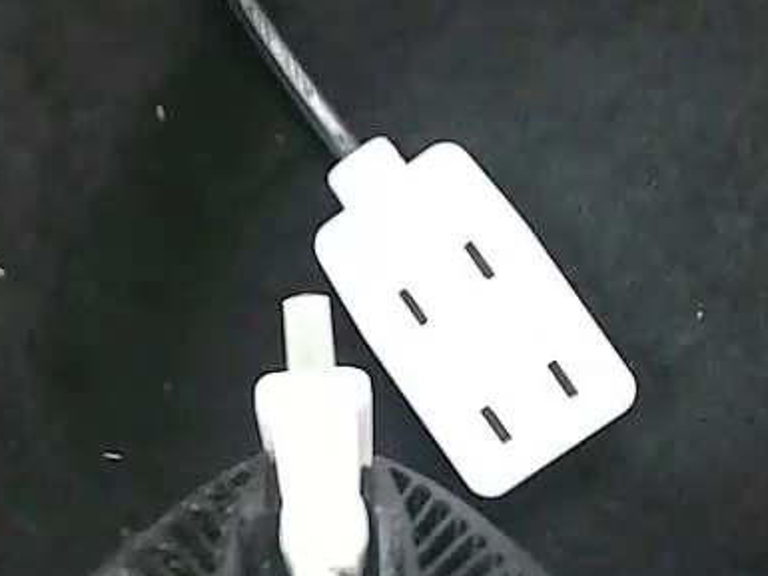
Question: If sunlight bounced off a mirror at the plug and landed on the white outlet, which way in the frame would the reflected light travel, left or right? Return JSON.
Answer: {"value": "right"}

Question: If the wrist camera rolled 180 degrees about its lens axis, on which side of the plug would the white outlet appear, left or right? Return JSON.
Answer: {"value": "left"}

